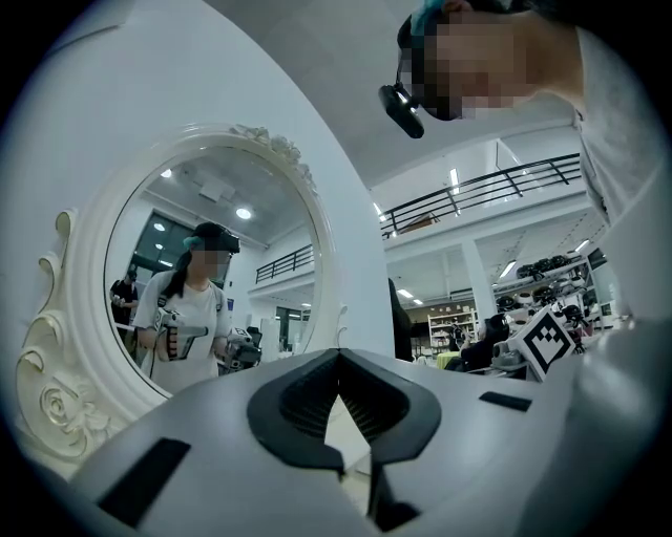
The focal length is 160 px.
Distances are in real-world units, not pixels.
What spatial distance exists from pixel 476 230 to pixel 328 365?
334.0 centimetres

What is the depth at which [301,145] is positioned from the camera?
1.697 ft

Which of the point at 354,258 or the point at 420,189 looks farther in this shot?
the point at 420,189

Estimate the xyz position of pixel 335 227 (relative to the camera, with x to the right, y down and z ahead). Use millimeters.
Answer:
(0, -151, 553)

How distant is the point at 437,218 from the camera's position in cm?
313.2

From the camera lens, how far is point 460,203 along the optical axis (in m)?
2.887

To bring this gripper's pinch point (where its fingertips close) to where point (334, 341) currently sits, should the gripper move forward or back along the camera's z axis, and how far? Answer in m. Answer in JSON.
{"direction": "forward", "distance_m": 0.290}

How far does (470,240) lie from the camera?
2.259 m

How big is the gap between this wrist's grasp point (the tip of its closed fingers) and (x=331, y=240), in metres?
0.407

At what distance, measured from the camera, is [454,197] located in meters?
2.917

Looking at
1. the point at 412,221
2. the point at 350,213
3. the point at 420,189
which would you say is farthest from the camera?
the point at 420,189

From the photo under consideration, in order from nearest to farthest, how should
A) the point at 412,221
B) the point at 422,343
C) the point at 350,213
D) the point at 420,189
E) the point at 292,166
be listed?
the point at 292,166
the point at 350,213
the point at 412,221
the point at 420,189
the point at 422,343

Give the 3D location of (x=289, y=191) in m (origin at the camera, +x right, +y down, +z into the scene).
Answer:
(-0.144, -0.244, 0.455)

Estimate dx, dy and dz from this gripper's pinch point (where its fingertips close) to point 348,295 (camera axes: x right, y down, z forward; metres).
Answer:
(0.033, 0.032, 0.405)

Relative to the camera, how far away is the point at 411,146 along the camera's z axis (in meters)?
3.282

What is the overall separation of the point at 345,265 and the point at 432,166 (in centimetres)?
503.0

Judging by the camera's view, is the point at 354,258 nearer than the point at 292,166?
No

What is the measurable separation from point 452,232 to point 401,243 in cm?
97.5

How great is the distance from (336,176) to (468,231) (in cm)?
285.6

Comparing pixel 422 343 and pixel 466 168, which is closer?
pixel 466 168

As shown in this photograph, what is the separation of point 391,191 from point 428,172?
126.8 centimetres

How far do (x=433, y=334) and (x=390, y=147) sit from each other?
7.624m

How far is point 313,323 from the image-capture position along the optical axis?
1.300ft

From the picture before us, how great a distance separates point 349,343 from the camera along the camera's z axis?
45.9 cm

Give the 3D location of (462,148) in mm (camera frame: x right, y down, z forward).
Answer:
(3431, -3281, 2960)

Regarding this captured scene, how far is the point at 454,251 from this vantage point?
8.820ft

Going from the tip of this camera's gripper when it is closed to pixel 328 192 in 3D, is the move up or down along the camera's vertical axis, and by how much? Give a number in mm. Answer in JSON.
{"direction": "up", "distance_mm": 352}
